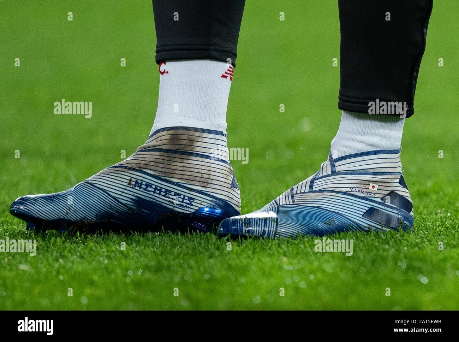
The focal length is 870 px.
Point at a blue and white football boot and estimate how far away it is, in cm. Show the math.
Location: (147, 188)
Opposite edges: (11, 213), (232, 169)
Apparent size = √((232 − 11)² + (213 − 169)²) = 225 px
Real size ≈ 26.5 cm
Distance from the camera = focal length × real size / apparent size = 870 × 26.5 / 225 = 102.5 cm
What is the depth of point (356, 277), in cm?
85.6
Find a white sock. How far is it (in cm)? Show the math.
Location: (193, 94)
Opposite edges: (150, 133), (232, 73)
Apparent size = √((232 − 150)² + (133 − 73)²) = 102 px
Real size ≈ 12.0 cm
Distance from the camera = focal length × real size / apparent size = 870 × 12.0 / 102 = 102.4 cm
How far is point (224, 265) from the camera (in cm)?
89.0
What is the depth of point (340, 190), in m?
1.010
